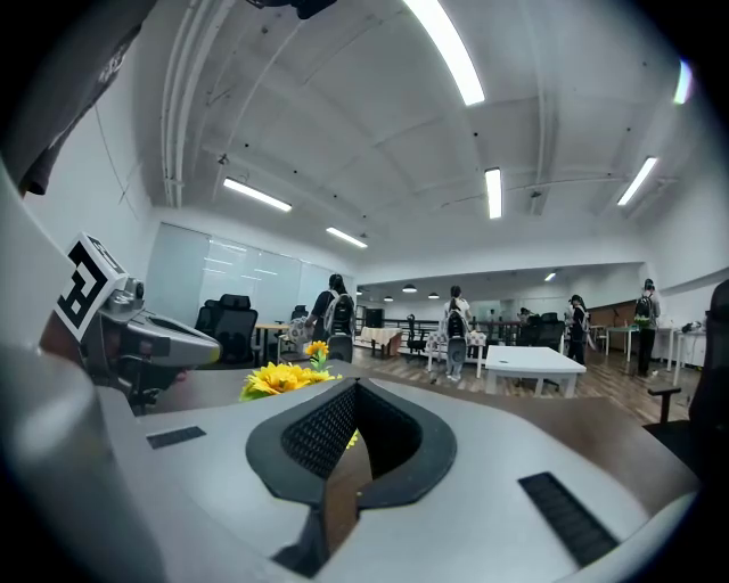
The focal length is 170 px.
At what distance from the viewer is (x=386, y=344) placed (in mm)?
3981

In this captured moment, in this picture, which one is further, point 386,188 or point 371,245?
point 371,245

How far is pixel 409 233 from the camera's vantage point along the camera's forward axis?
4.72 metres

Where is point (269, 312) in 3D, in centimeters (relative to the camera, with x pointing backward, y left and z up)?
(-363.2, 216.0, -44.8)

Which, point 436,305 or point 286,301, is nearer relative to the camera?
point 286,301

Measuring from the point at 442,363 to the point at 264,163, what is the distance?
219.28 inches

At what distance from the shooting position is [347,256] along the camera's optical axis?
5.42 metres

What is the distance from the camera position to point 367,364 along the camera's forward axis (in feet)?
11.59

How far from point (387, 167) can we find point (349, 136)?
0.91m

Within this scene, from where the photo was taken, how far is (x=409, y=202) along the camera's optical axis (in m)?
3.63

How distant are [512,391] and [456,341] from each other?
1124mm

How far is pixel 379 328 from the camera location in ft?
13.69

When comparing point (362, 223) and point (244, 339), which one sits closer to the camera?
point (244, 339)

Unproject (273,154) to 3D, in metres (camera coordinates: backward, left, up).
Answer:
(-2.373, 1.608, 2.481)

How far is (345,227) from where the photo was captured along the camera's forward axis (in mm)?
4821

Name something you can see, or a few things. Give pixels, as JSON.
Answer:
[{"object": "flowers", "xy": [284, 376]}]

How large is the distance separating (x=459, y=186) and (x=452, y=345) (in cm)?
305.9

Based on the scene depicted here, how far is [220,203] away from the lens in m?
2.78
